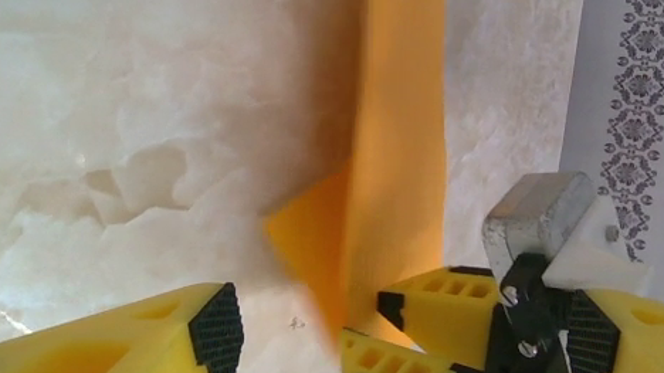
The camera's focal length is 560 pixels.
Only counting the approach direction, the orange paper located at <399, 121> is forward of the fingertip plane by 19.5 cm.
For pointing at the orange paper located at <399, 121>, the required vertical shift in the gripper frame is down.
